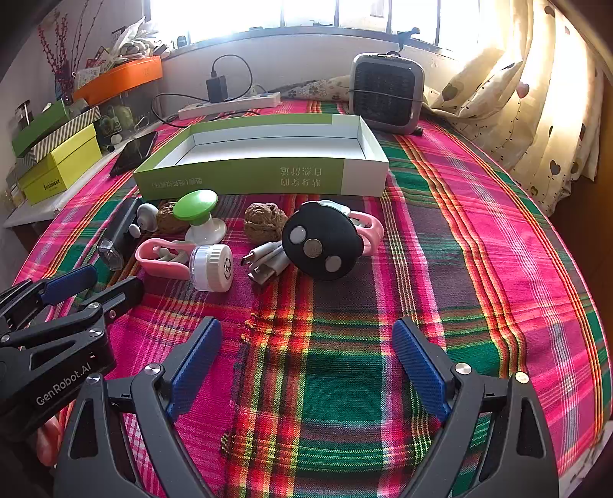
Pixel 359,355 from pixel 461,292, distance in cm? A rough figure will do. Answer: 8 centimetres or so.
From this vantage point, how far off is pixel 171,302 in cm? A rough figure will do. Answer: Its depth is about 13 centimetres.
What's the range from the camera to pixel 213,151 in cm? A rough figure will do. Answer: The camera is 27 centimetres from pixel 213,151.
what's the gap in depth from pixel 114,316 to pixel 501,278
(in cm) A rough figure will do. Answer: Estimated 4 centimetres.
Which is nearer in depth, pixel 397,417 or pixel 461,292? Answer: Pixel 397,417 is closer to the camera.
How much is the distance from pixel 397,417 to pixel 114,316 in cm? A rough figure will do. Answer: Roughly 15 centimetres.
Depth of pixel 359,355 from the viewer in cm? A rough figure will do. Answer: Roughly 11 centimetres.
